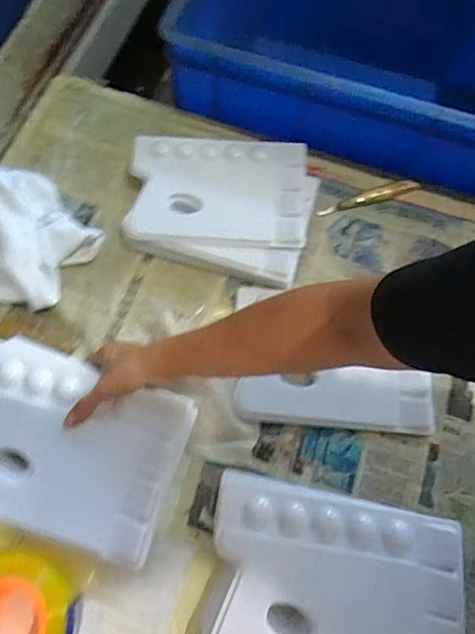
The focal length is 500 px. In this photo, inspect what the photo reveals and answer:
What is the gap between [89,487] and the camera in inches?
20.72

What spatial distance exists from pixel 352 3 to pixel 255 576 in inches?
45.96

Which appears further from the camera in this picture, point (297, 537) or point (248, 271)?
point (248, 271)

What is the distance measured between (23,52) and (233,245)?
413 mm

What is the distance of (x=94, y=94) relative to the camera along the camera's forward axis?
0.734 metres

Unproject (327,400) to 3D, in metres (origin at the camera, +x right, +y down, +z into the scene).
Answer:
(0.104, 0.094, 0.601)

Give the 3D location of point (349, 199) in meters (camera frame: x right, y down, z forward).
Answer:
(0.159, -0.168, 0.696)

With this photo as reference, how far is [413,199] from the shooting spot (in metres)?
0.698

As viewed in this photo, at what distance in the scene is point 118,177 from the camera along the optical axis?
695 millimetres

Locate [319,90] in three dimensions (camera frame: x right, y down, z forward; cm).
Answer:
(10.6, -29.3, 61.3)

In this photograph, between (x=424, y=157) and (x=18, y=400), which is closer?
(x=18, y=400)

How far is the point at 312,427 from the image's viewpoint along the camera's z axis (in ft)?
1.998

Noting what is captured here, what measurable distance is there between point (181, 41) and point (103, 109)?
18.1 cm

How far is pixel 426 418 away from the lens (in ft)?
1.975

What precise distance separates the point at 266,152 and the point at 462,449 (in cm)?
44.0

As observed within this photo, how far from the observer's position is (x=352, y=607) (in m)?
0.513

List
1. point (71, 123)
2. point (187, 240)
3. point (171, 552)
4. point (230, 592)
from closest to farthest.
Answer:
1. point (230, 592)
2. point (171, 552)
3. point (187, 240)
4. point (71, 123)

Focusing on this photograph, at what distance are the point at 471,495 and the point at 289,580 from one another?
23.2 centimetres

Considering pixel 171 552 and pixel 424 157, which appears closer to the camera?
pixel 171 552

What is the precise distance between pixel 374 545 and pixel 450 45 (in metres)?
1.079

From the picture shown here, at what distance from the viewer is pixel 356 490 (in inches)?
23.40

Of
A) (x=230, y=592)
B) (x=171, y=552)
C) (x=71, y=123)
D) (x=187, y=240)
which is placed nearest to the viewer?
(x=230, y=592)

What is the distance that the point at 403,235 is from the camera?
68.4 cm
